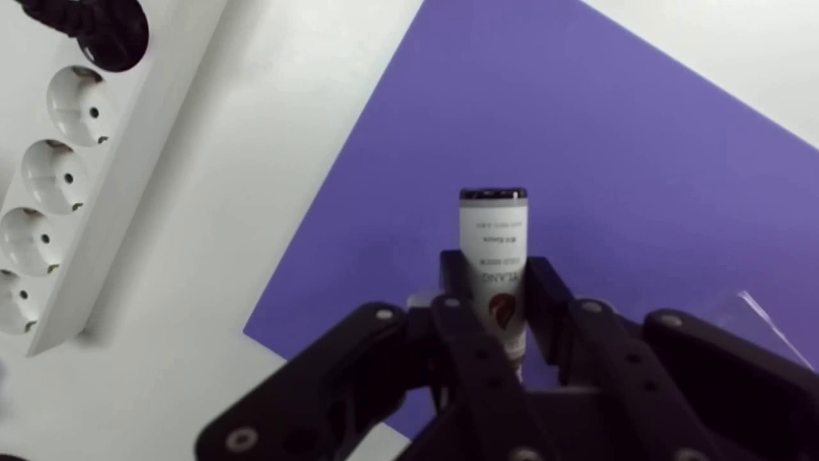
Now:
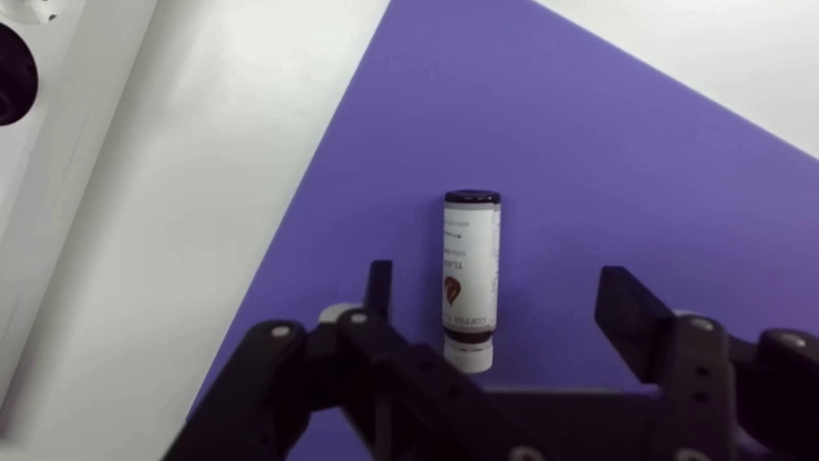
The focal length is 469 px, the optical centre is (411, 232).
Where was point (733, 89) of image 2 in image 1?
[723, 70]
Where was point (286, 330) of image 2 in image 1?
on the gripper
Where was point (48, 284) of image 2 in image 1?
[135, 210]
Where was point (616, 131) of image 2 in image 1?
[620, 102]
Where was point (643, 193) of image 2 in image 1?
[639, 156]
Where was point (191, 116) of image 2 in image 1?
[261, 73]
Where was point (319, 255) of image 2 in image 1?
[361, 196]
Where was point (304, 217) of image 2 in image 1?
[351, 164]
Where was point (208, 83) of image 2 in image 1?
[277, 46]
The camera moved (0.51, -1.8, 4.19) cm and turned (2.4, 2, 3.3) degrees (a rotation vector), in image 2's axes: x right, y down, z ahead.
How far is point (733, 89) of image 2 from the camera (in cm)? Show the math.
Match in image 1: (723, 70)
Lens distortion: small
Without the rotation = (723, 70) rotated by (-2.4, -2, -3.3) degrees = (687, 78)
Shift in x = 687 - 733 = -46 px
Pixels from centre = 687 - 411 = 276 px
Depth = (focal length · move right - pixels from centre · move ahead) / shift = (469 · 0.51 - 276 · 4.19) / (-46) = (239.19 - 1156.44) / (-46) = -917.25 / (-46) = 19.9 cm
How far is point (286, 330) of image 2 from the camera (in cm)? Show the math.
Match in image 1: it moves with the camera, so can't triangulate
Estimated depth ≈ 11.3 cm
